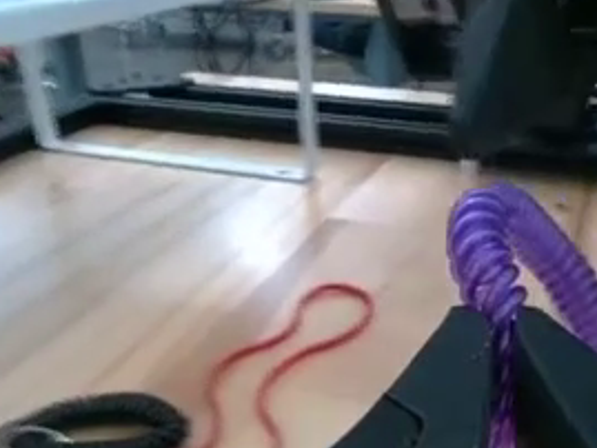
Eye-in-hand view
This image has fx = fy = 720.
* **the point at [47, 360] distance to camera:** 12 inches.
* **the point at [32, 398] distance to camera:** 11 inches.
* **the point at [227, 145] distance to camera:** 22 inches.
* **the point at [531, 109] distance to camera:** 7 inches.
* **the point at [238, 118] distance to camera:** 22 inches.
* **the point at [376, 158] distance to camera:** 20 inches.
